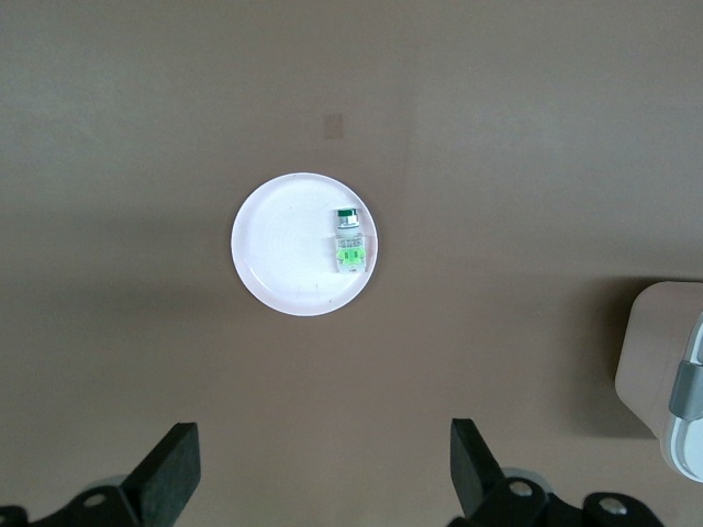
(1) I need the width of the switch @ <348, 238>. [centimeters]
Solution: Maybe 3.6 centimeters.
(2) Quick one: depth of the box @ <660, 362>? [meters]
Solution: Roughly 0.510 meters.
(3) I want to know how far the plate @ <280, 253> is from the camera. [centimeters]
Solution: 55.5 centimeters, roughly.
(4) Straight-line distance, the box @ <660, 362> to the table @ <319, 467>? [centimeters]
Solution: About 47.8 centimeters apart.
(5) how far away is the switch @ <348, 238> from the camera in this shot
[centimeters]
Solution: I'd estimate 53.1 centimeters.
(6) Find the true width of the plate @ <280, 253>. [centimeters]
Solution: About 18.8 centimeters.
